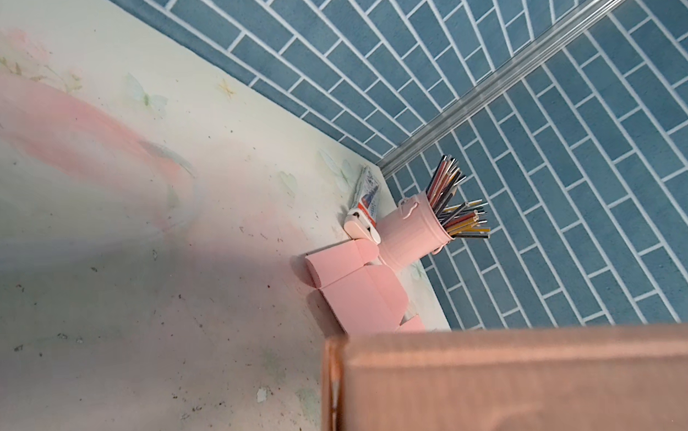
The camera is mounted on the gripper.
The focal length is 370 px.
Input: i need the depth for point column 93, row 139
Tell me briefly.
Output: 0.303 m.
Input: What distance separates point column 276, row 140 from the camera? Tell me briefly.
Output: Approximately 0.553 m.
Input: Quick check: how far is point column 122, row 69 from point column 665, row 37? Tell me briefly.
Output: Close to 0.857 m.
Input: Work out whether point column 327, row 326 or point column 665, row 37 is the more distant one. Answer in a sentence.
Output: Point column 665, row 37 is the more distant one.
